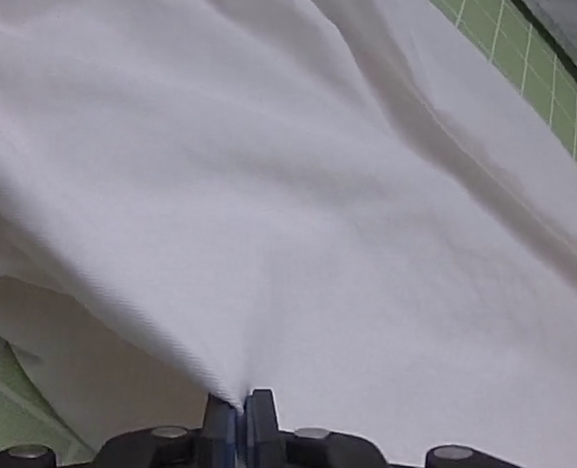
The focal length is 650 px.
the spot at pixel [14, 295] camera range (cm) ... 18
the spot at pixel [55, 9] camera range (cm) ... 21
the spot at pixel [235, 10] camera range (cm) ... 27
the spot at pixel [133, 29] camera range (cm) ... 23
the spot at pixel [6, 191] camera range (cm) ... 15
the spot at pixel [535, 221] camera range (cm) ... 34
depth to the spot at pixel [576, 342] (cm) ... 35
